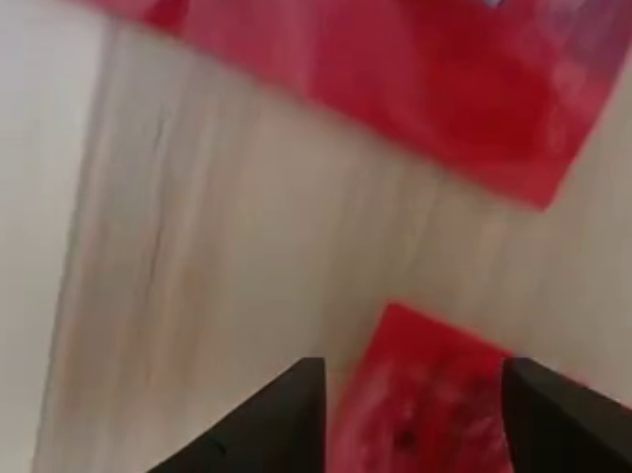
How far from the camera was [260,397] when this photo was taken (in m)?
0.086

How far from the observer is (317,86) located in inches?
4.05

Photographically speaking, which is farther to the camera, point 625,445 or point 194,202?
point 194,202

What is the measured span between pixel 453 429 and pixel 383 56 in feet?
0.233

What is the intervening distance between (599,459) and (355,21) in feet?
0.245

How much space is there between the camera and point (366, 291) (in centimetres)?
11.5

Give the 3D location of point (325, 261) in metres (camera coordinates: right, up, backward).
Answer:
(0.002, -0.005, -0.114)

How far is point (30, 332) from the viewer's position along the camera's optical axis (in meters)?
0.114

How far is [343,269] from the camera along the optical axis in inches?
4.52

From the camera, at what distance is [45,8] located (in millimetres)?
107

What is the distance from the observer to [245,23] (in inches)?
4.08

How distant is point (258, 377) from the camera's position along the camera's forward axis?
0.383ft

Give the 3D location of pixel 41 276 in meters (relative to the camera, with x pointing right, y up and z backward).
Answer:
(-0.049, -0.007, -0.113)

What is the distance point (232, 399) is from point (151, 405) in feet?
0.050

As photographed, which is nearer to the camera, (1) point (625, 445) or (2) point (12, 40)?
(1) point (625, 445)

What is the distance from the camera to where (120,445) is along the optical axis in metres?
0.117

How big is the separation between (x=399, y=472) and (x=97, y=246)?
72 mm

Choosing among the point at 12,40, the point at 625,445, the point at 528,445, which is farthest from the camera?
the point at 12,40

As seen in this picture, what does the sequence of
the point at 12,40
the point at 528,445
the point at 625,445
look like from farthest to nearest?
the point at 12,40, the point at 528,445, the point at 625,445

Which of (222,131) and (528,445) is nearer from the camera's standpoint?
(528,445)

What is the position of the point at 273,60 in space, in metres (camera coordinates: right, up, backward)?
(-0.007, 0.029, -0.104)

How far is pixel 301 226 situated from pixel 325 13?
37mm
